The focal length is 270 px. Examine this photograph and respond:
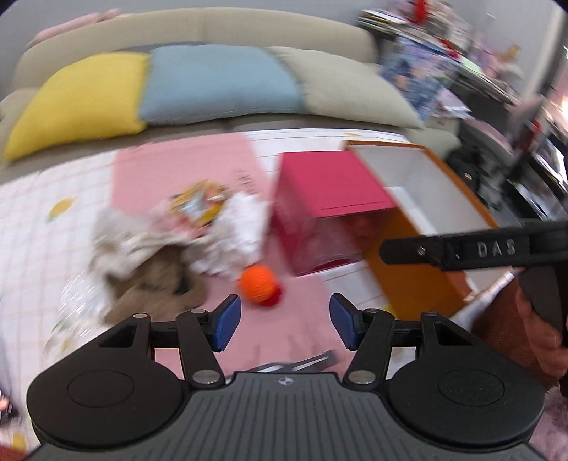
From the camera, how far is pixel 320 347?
294 mm

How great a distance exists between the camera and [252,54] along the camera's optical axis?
25.22 inches

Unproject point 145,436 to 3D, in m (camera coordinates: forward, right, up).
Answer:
(0.037, -0.029, -0.041)

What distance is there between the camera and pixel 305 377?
2.38 inches

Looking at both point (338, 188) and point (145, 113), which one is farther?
point (145, 113)

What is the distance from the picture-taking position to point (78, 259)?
297mm

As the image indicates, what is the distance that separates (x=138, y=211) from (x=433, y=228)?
54.2 centimetres

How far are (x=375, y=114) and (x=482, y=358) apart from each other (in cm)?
75.6

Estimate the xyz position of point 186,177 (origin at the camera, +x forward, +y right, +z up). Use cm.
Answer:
(43.6, -17.4, 10.7)

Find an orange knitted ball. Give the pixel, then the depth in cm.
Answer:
(258,283), 29.2 cm

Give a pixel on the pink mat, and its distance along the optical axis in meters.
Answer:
(181,170), 0.445 meters

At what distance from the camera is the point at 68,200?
35.6 centimetres

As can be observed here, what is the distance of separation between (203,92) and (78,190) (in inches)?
13.31

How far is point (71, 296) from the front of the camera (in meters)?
0.263

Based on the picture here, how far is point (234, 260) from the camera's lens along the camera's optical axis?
314mm

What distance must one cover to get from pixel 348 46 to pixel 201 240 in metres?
1.406

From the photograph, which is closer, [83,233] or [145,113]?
[83,233]

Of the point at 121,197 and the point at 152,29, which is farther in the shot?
the point at 152,29

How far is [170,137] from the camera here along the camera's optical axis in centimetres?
52.3
